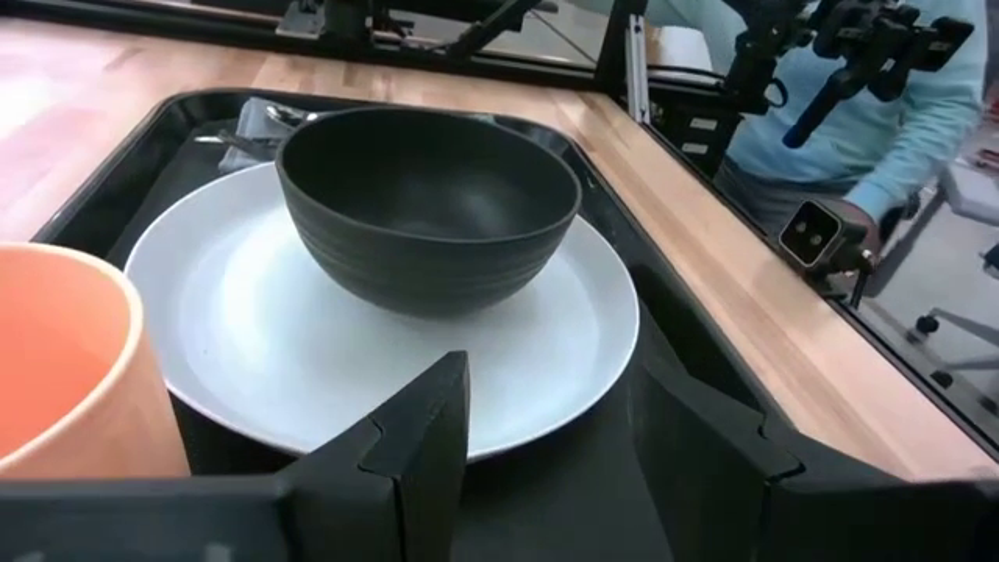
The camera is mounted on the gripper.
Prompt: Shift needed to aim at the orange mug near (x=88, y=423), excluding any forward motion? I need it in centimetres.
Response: left by 10.2 / down by 1.1

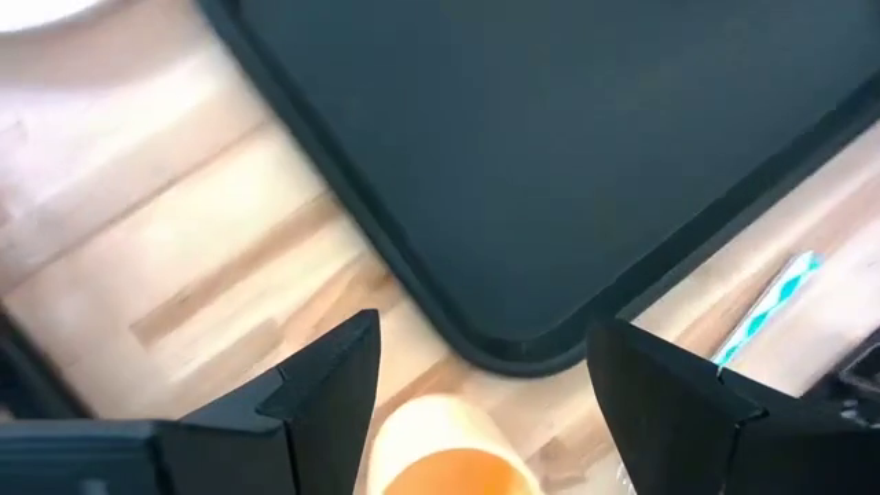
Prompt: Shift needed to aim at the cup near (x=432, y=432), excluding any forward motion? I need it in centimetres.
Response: left by 1.6 / down by 11.1

